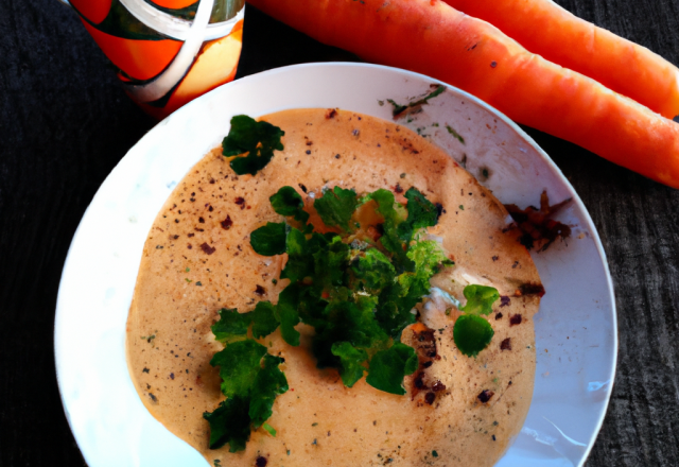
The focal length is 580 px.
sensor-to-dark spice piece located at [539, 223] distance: 21.7 cm
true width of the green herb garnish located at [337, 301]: 8.0 cm
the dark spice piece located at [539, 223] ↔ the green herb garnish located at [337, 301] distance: 8.2 cm
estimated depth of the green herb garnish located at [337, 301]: 19.6 cm
